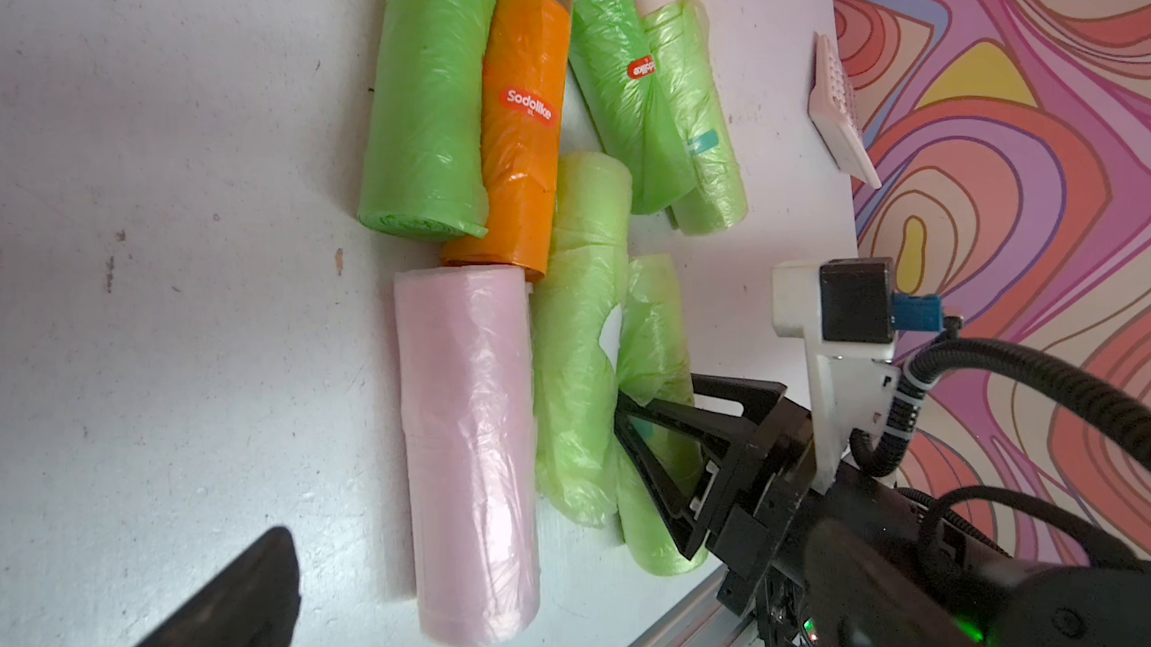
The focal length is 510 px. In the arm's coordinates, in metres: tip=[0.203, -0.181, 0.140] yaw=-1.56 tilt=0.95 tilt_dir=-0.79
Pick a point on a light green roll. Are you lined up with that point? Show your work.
Light green roll: pixel (582, 289)
Going straight down, the gripper lands at: (296, 455)
Error right in the picture ≈ 0.103 m
Error up in the picture ≈ 0.059 m
Picture right, in the arm's axes = (cos(yaw), sin(yaw)) = (cos(-1.56), sin(-1.56)) = (0.011, -1.000)
Picture up, in the arm's axes = (-sin(yaw), cos(yaw)) = (1.000, 0.011)
Move = error right * picture right + error up * picture up = 0.103 * (0.011, -1.000) + 0.059 * (1.000, 0.011) = (0.060, -0.102) m
Goal = tip + move = (0.203, -0.181) + (0.060, -0.102) = (0.263, -0.283) m
Length of the move = sqrt(0.060^2 + (-0.102)^2) = 0.118 m
Lined up (within 0.02 m)? 0.118 >= 0.02, so no
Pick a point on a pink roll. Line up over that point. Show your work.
Pink roll: pixel (460, 308)
Going straight down, the gripper lands at: (296, 455)
Error right in the picture ≈ 0.040 m
Error up in the picture ≈ 0.049 m
Picture right, in the arm's axes = (cos(yaw), sin(yaw)) = (cos(-1.56), sin(-1.56)) = (0.011, -1.000)
Picture up, in the arm's axes = (-sin(yaw), cos(yaw)) = (1.000, 0.011)
Move = error right * picture right + error up * picture up = 0.040 * (0.011, -1.000) + 0.049 * (1.000, 0.011) = (0.049, -0.039) m
Goal = tip + move = (0.203, -0.181) + (0.049, -0.039) = (0.252, -0.220) m
Length of the move = sqrt(0.049^2 + (-0.039)^2) = 0.063 m
Lined up to begin with (within 0.02 m)? 0.063 >= 0.02, so no
